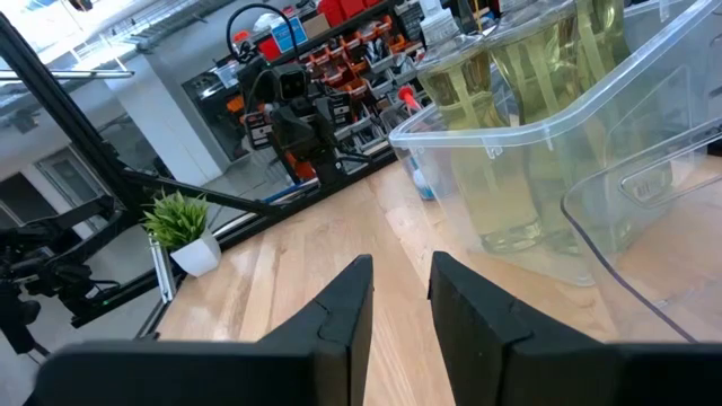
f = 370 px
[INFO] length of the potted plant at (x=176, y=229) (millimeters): 157
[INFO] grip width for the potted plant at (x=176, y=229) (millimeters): 96
